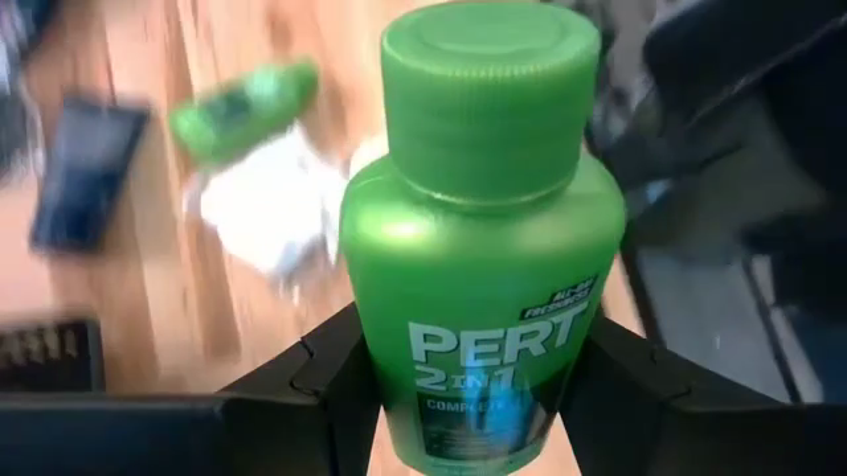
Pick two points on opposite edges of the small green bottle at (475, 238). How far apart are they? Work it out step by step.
Physical size ≈ 3.9 cm
Edge pixels: (340, 238), (621, 238)
Size in the image = 621 - 340 = 281 px
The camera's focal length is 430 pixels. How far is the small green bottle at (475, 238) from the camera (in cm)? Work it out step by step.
Distance from the camera = focal length × physical size / size in the image = 430 × 3.9 / 281 = 6.0 cm
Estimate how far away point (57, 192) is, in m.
0.224
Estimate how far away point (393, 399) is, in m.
0.080
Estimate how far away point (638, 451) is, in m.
0.064
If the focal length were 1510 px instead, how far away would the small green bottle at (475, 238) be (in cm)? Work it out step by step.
Distance from the camera = focal length × physical size / size in the image = 1510 × 3.9 / 281 = 21.0 cm
